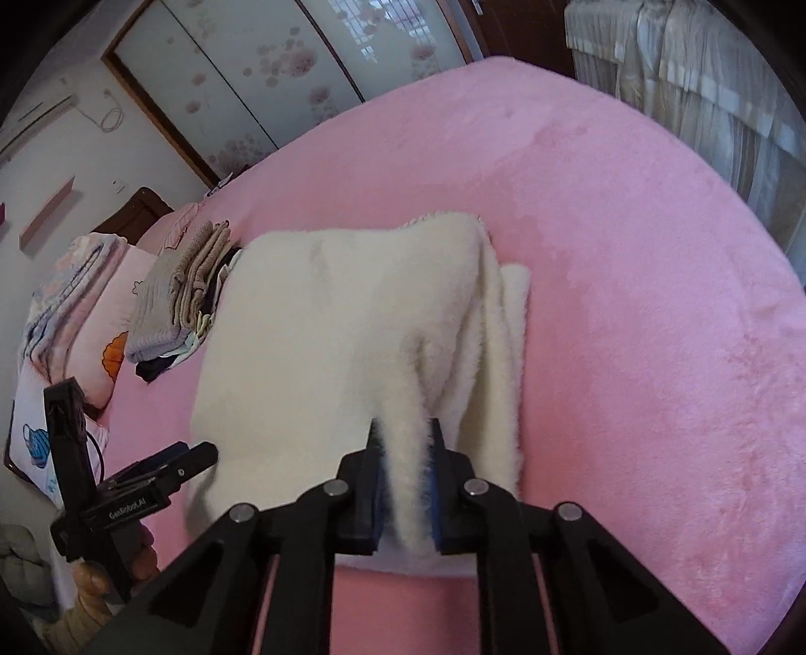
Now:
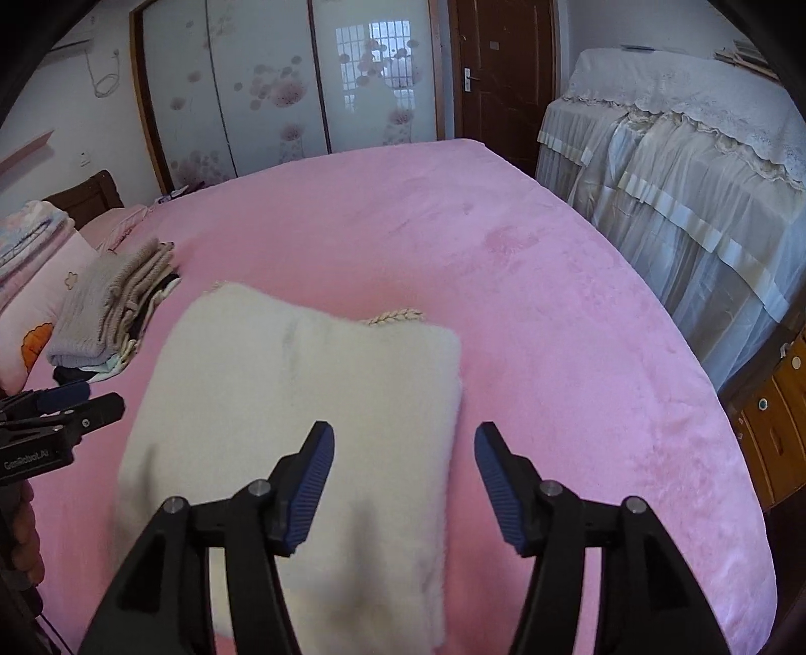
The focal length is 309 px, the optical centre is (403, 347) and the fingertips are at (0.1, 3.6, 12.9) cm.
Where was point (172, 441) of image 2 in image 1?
[234, 383]
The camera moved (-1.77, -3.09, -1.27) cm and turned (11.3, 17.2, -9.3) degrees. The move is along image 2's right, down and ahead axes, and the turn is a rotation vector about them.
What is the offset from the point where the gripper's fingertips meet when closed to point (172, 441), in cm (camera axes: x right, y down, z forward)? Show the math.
Match in image 1: (234, 383)
Lens distortion: too large to triangulate
Depth by eye ≈ 18.3 cm
Right of the camera ≈ -18.0 cm
Down from the camera ≈ 7.3 cm
From the fingertips = (right, down, depth) − fingertips = (-18.0, 7.3, 18.3) − (0.1, 3.6, 12.9) = (-18.1, 3.7, 5.4) cm
Is that point where the fingertips would close? no
